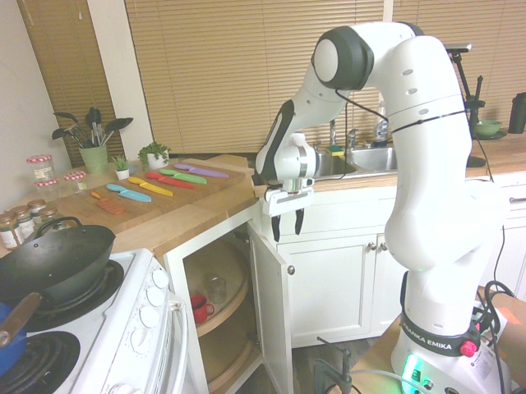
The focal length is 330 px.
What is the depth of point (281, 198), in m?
1.026
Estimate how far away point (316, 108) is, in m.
0.732
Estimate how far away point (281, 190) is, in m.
1.020
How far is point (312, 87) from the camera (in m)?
0.699
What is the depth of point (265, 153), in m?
0.873
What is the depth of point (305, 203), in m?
1.098
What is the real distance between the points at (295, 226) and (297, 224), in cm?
1.7
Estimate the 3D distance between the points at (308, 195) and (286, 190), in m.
0.107
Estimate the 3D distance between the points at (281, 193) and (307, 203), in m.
0.133
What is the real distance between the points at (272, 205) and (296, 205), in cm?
10.5
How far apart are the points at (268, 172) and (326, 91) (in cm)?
28.0
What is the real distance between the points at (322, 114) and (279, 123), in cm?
11.3
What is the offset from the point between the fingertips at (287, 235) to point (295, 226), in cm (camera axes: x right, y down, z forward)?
3.0, -2.9, 1.9
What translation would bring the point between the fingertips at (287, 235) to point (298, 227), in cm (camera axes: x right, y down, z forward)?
4.0, -2.7, 1.0
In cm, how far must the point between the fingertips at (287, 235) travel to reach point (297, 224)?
5.4
